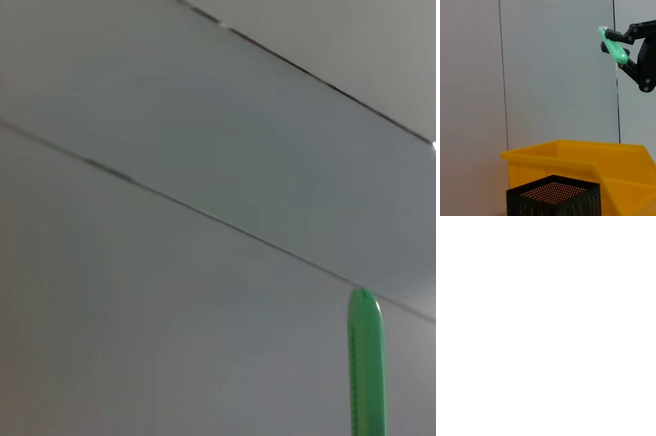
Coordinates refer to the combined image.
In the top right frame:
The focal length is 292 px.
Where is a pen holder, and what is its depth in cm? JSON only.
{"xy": [554, 197], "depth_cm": 34.8}
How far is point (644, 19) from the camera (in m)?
0.817
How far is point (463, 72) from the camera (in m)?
0.477
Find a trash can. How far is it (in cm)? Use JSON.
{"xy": [584, 168], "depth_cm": 36.5}
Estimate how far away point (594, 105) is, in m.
0.768
